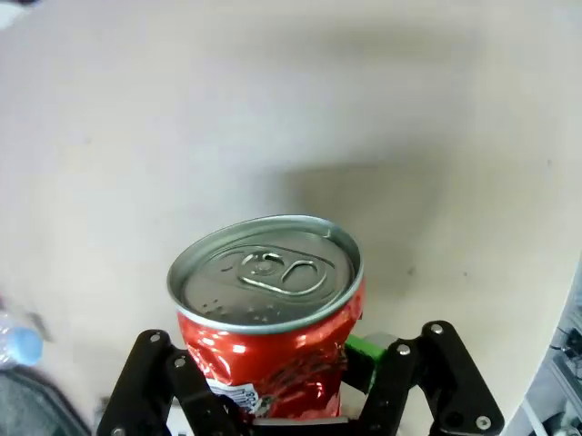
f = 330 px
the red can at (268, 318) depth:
9.9cm
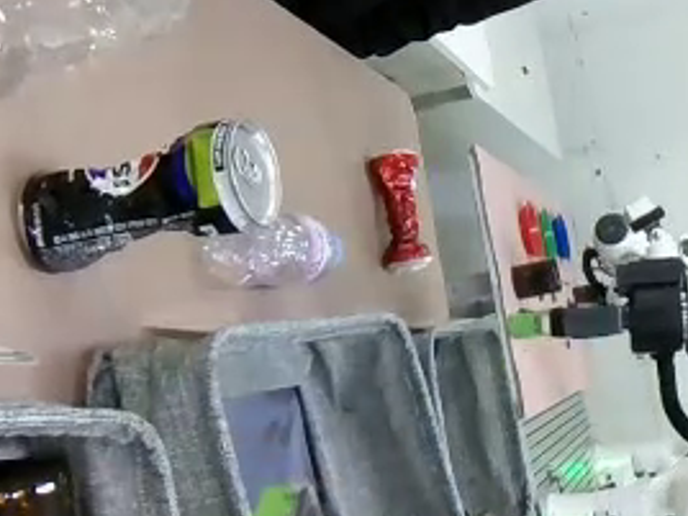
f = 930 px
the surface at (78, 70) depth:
54.3cm
